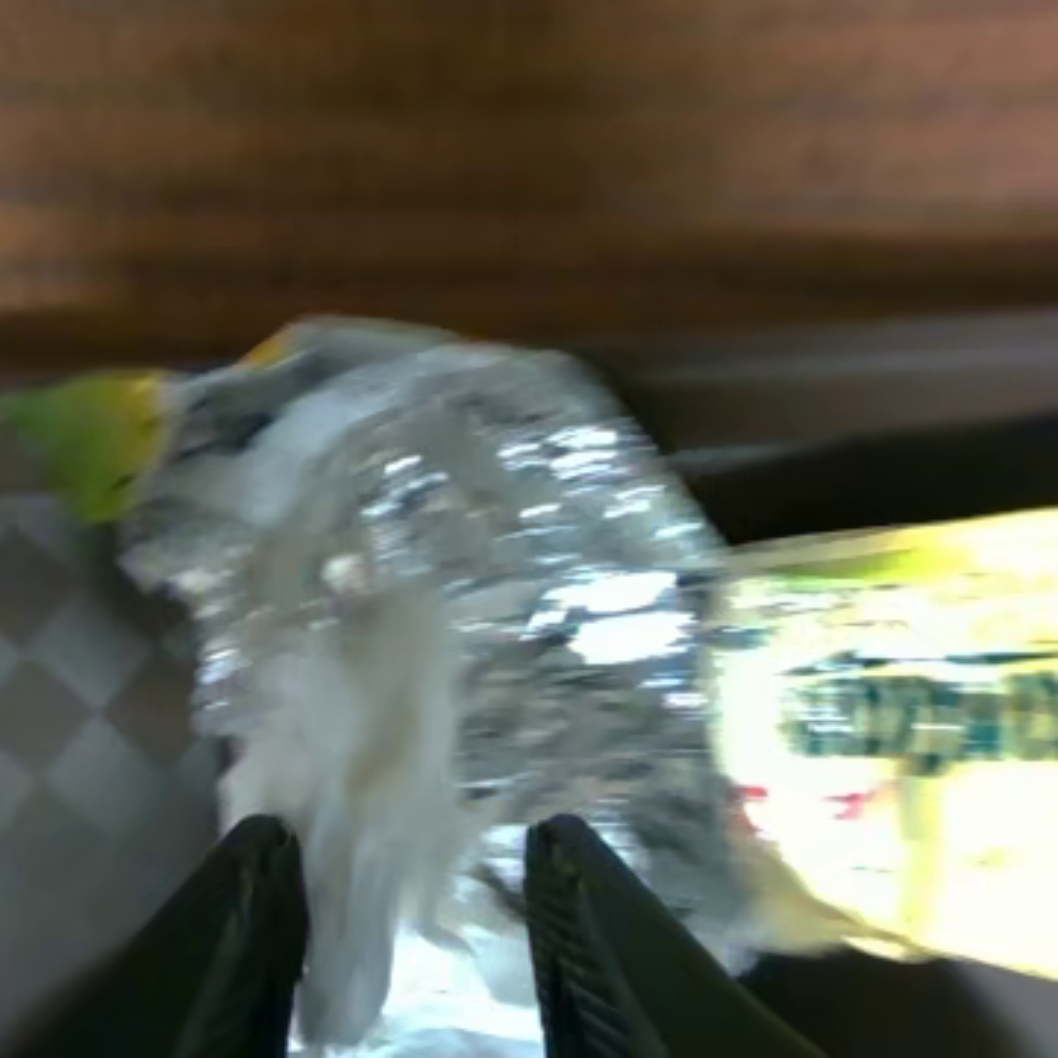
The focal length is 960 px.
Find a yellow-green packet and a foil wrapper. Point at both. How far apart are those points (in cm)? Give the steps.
Yellow-green packet: pixel (1024, 692), depth ≈ 10.9 cm
Foil wrapper: pixel (398, 456), depth ≈ 9.6 cm
Offset across the image ≈ 7.6 cm
Depth offset = 10.9 - 9.6 = 1.3 cm
Total distance = √(offset across the image² + depth offset²) = √(7.6² + 1.3²) = 7.7 cm
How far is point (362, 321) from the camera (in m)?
0.125
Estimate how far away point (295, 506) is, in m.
0.098
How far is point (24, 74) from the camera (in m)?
0.121
